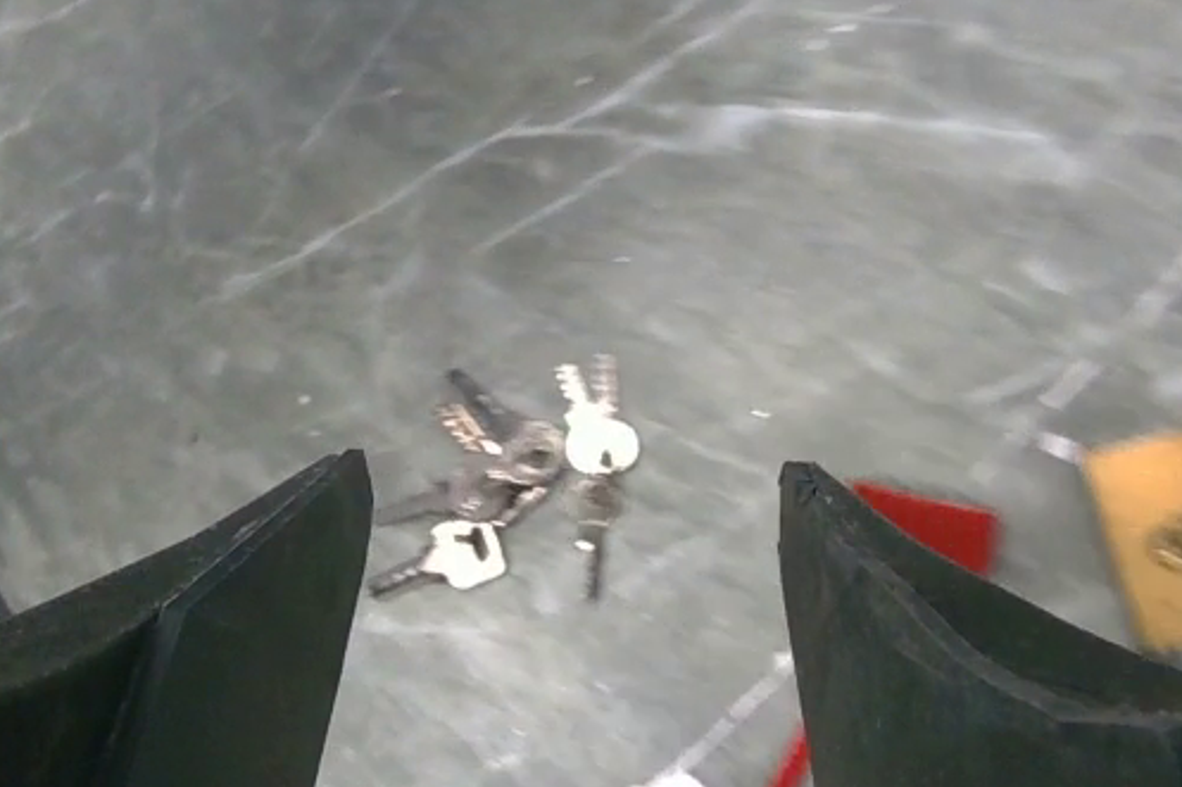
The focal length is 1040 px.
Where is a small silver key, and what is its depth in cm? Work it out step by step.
Location: (605, 445)
Endpoints: (584, 374), (608, 473)
Span in pixels = √((608 - 584)² + (473 - 374)²) = 102 px
Real span ≈ 2.8 cm
Depth = focal length · real span / span in pixels = 1040 · 2.8 / 102 = 28.5 cm
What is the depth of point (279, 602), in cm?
11.1
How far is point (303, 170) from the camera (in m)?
0.326
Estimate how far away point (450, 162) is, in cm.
31.2
